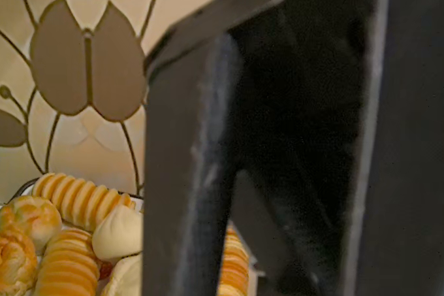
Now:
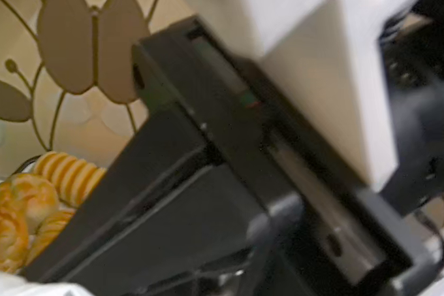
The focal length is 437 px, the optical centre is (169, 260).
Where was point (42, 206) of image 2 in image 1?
[46, 227]
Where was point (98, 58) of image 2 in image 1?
[92, 78]
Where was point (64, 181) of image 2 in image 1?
[65, 201]
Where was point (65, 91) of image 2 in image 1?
[60, 113]
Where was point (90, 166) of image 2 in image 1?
[89, 185]
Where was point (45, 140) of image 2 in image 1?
[40, 163]
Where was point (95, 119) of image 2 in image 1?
[90, 139]
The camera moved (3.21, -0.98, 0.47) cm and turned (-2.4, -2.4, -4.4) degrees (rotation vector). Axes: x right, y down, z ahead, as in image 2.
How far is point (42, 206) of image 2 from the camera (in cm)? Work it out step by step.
Same point in image 1: (46, 227)
Lens distortion: small
With the camera's turn undone = (46, 227) rotated by (2.4, 2.4, 4.4) degrees = (69, 200)
Shift in x = 69 - 42 = 27 px
Pixels from centre = 69 - 169 = -100 px
Depth = (focal length * move right - pixels from centre * move ahead) / shift = (437 * 3.21 - (-100) * 0.47) / 27 = (1402.77 - (-47)) / 27 = 1449.77 / 27 = 53.7 cm
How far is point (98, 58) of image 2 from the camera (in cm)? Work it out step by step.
Same point in image 1: (92, 78)
Lens distortion: small, but non-square pixels can throw off triangulation
Depth ≈ 55.2 cm
